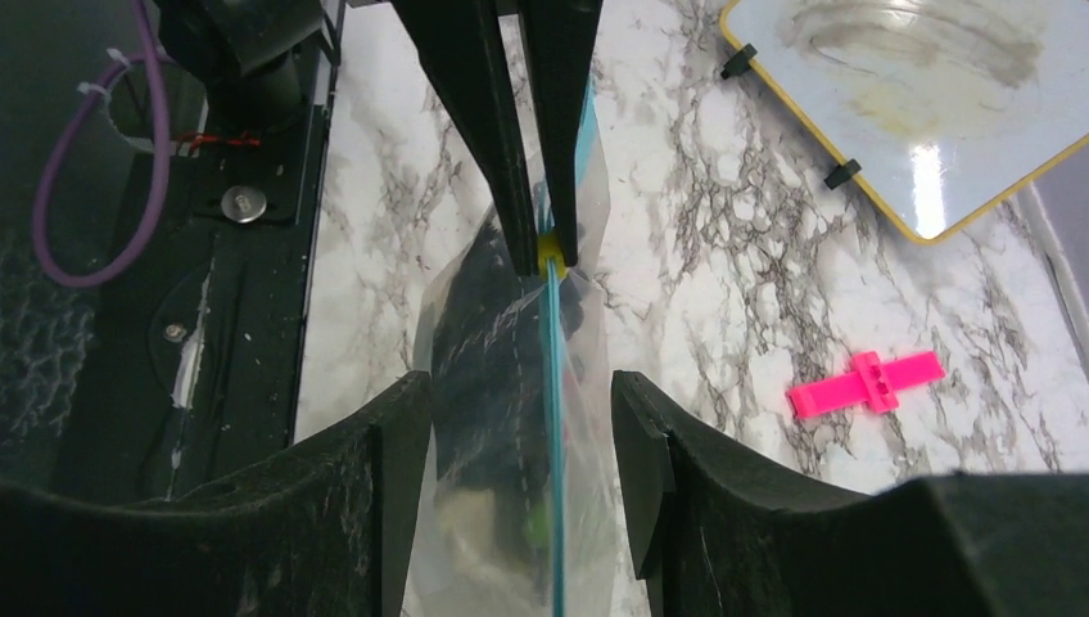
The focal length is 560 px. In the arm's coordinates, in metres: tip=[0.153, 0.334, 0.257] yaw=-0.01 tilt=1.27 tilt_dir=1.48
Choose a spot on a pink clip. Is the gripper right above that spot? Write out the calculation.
Pink clip: pixel (871, 384)
Where the gripper would land: (449, 473)
Gap right in the picture: about 0.335 m
Gap up in the picture: about 0.071 m
Picture right, in the arm's axes = (cos(yaw), sin(yaw)) = (cos(-0.01), sin(-0.01)) = (1.000, -0.010)
Picture up, in the arm's axes = (-sin(yaw), cos(yaw)) = (0.010, 1.000)
Move = gap right * picture right + gap up * picture up = 0.335 * (1.000, -0.010) + 0.071 * (0.010, 1.000) = (0.336, 0.068) m
New position = tip + move = (0.153, 0.334) + (0.336, 0.068) = (0.489, 0.402) m
Length of the move = sqrt(0.336^2 + 0.068^2) = 0.343 m
Lined up (within 0.02 m)? 0.343 >= 0.02, so no
